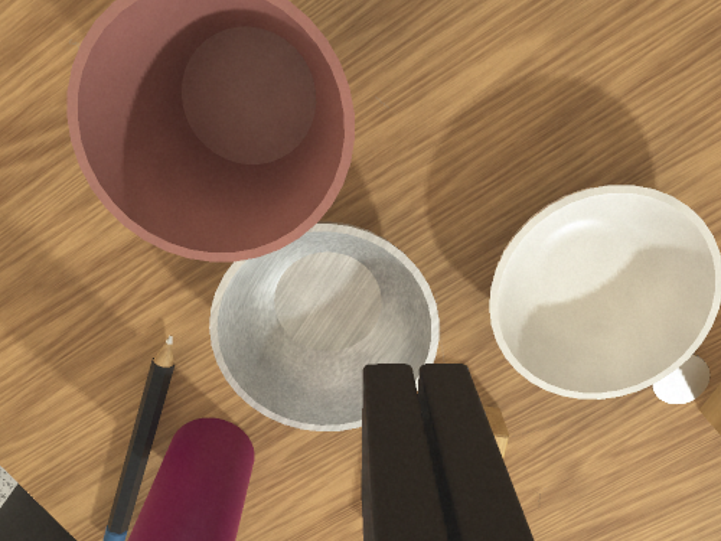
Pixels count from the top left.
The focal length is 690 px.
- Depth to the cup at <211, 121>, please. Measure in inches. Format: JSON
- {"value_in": 10.5}
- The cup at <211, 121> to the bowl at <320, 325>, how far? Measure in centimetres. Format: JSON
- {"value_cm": 9.6}
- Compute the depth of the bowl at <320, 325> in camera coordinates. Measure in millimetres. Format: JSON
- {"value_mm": 297}
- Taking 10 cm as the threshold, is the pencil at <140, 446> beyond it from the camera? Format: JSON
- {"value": true}
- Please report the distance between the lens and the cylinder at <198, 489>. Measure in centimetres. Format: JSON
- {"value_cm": 27.1}
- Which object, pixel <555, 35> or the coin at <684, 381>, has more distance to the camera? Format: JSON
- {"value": "coin at <684, 381>"}
